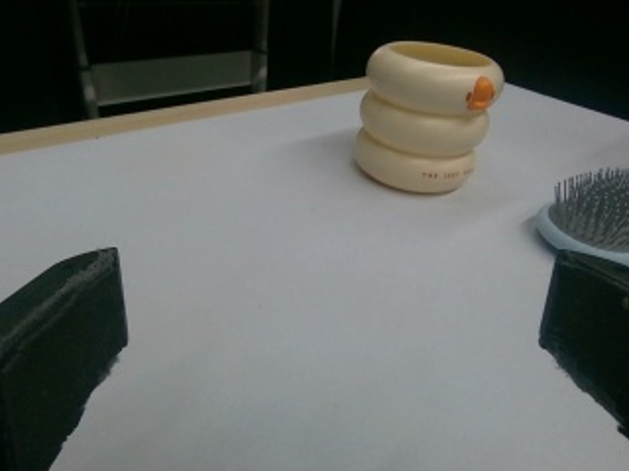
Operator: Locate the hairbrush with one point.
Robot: x=616, y=210
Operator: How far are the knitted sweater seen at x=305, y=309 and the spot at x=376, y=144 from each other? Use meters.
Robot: The camera can't see the knitted sweater from here.
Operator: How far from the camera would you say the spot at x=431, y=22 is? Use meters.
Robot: 1.415 meters
